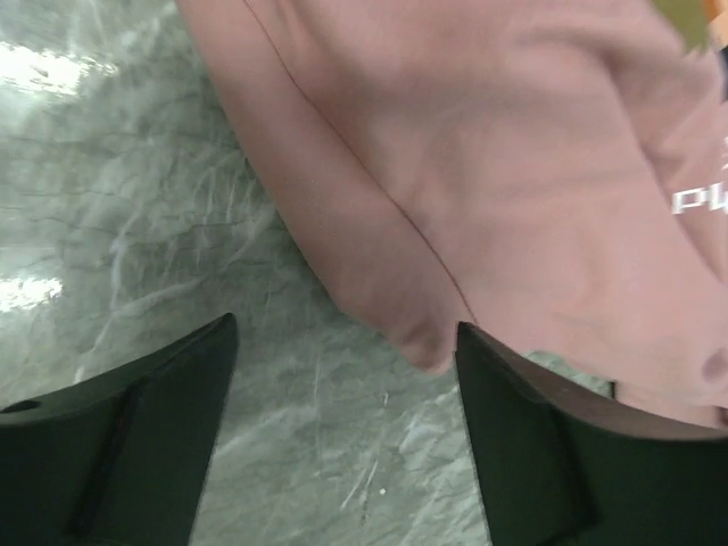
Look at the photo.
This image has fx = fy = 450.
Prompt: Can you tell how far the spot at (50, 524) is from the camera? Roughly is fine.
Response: Approximately 7cm.

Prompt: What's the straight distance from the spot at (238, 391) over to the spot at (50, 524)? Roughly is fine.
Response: Approximately 11cm.

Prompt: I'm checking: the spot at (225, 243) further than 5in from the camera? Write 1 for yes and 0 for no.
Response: 1

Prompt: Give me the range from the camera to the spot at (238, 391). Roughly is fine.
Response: Approximately 17cm.

